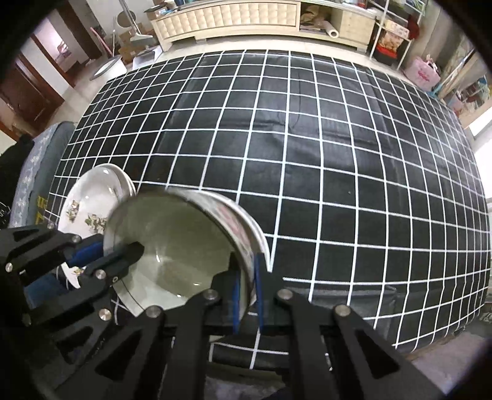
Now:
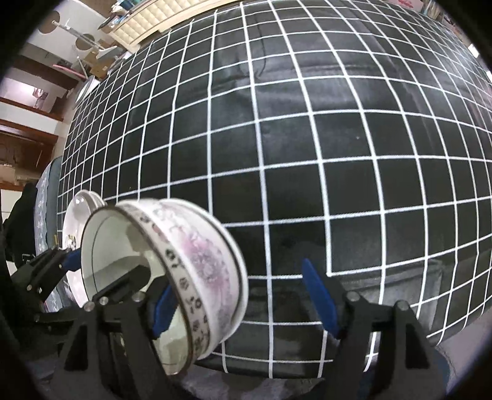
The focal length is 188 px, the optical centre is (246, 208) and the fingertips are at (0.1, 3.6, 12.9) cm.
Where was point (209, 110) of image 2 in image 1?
[248, 140]
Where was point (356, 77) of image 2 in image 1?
[359, 149]
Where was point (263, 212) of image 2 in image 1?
[275, 228]
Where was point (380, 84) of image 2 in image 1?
[375, 157]
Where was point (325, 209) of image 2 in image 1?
[318, 235]
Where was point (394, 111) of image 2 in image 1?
[379, 179]
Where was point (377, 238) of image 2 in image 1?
[350, 262]
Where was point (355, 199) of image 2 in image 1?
[339, 233]
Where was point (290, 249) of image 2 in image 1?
[286, 257]
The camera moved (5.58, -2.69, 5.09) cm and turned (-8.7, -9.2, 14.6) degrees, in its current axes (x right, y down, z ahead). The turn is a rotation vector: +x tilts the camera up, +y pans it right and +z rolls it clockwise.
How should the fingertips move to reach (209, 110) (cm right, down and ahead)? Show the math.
Match in image 1: (248, 140)
Lens distortion: too large to triangulate
Estimated depth ≈ 19.1 cm
Right of the camera ≈ -4.3 cm
Down from the camera ≈ -11.3 cm
Offset = (right, down, depth) − fingertips = (-4.3, -11.3, 19.1) − (0.1, 3.6, 12.9) = (-4.4, -14.9, 6.2) cm
Between the fingers? no
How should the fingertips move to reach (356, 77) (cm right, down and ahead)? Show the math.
Match in image 1: (359, 149)
Lens distortion: too large to triangulate
Estimated depth ≈ 14.4 cm
Right of the camera ≈ 12.3 cm
Down from the camera ≈ -14.6 cm
Offset = (right, down, depth) − fingertips = (12.3, -14.6, 14.4) − (0.1, 3.6, 12.9) = (12.2, -18.2, 1.5) cm
Between the fingers? no
